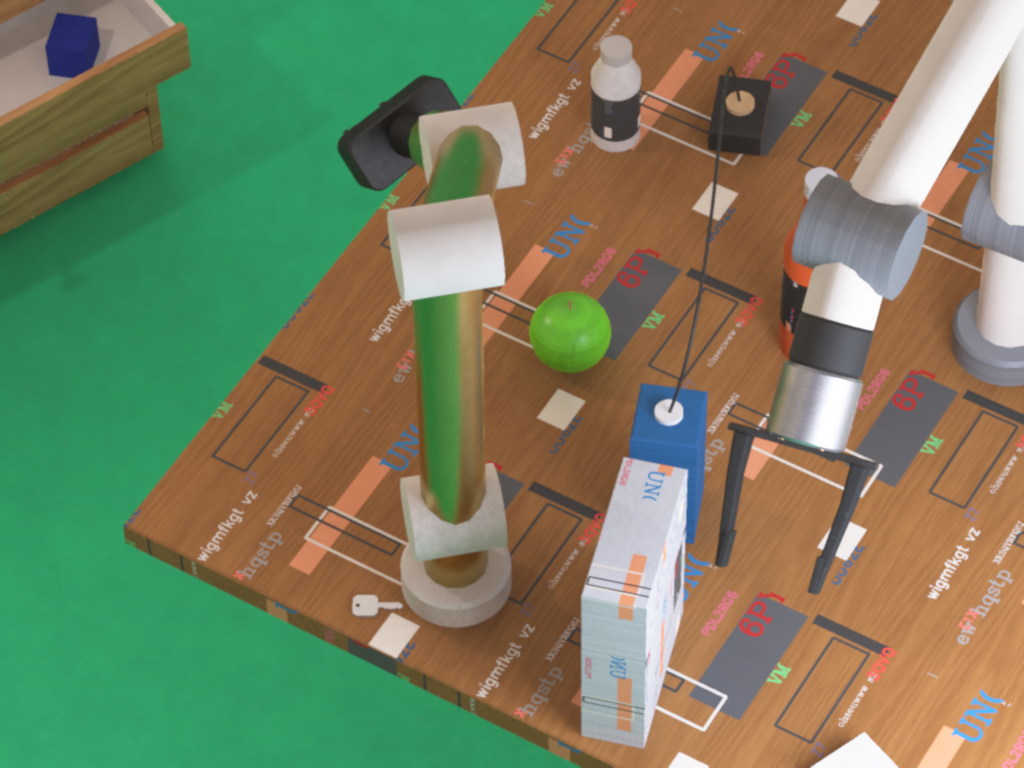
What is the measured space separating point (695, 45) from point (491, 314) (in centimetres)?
39.8

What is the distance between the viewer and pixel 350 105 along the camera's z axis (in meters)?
5.042

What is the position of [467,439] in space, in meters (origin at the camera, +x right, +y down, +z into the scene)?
(-0.038, 0.047, 3.495)

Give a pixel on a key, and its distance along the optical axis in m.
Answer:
[371,606], 3.698 m

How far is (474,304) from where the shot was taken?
132.05 inches

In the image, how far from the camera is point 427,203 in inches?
132.88

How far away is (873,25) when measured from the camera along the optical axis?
4.132m

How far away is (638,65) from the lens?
4103 millimetres

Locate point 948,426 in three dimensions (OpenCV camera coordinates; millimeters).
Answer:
(402, 39, 3819)

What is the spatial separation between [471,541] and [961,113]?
59.4 cm

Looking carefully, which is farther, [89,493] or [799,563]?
[89,493]

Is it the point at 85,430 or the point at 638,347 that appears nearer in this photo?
the point at 638,347

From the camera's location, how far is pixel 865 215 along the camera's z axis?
3.317 m

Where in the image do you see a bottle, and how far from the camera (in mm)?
[615,96], 3969 mm

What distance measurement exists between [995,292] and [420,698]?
3.277 ft

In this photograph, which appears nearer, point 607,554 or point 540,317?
point 607,554

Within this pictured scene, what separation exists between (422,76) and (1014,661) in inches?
29.70

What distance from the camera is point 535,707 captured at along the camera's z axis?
3.632 metres

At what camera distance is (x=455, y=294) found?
131.00 inches
